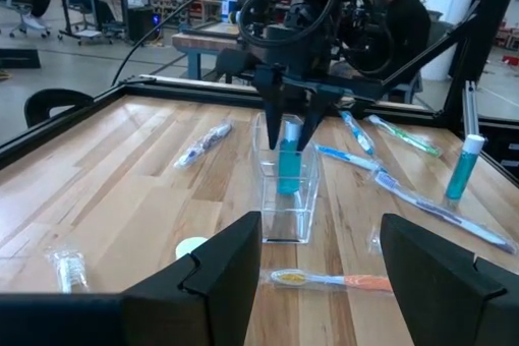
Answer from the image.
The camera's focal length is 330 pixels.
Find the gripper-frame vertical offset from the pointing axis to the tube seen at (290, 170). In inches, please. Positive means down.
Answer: +3.0
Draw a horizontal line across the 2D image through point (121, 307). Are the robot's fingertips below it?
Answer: No.
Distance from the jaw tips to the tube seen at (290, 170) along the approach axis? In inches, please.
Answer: 11.2
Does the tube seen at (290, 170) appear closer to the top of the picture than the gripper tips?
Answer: Yes.
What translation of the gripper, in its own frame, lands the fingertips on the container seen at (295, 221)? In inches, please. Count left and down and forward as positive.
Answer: +0.4, +4.9, +9.6
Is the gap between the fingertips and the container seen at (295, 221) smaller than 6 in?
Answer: No.
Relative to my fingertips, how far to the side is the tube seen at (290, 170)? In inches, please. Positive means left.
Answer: +0.7
